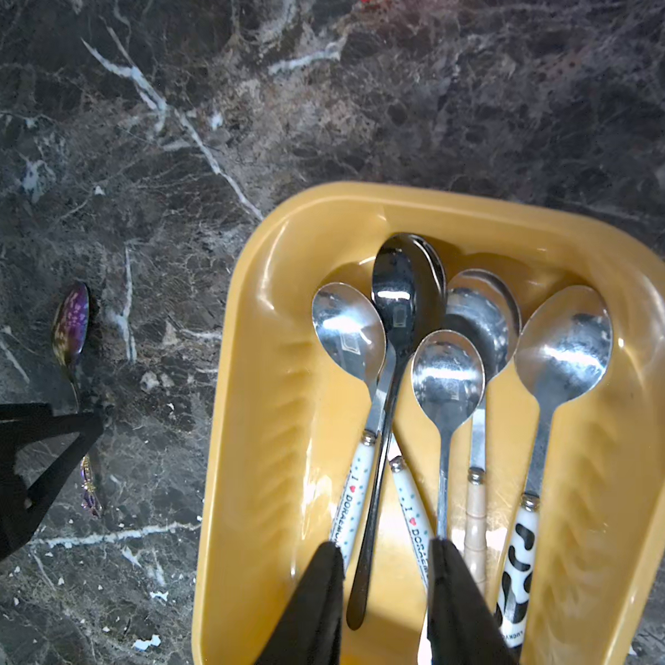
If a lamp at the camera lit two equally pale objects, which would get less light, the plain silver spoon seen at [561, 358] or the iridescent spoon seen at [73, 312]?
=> the iridescent spoon
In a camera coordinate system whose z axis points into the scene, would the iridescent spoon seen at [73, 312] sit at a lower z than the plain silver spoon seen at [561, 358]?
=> no
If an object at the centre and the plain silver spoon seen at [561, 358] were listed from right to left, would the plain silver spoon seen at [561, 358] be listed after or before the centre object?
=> before
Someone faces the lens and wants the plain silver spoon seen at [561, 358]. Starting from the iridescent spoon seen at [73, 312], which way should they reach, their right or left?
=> left
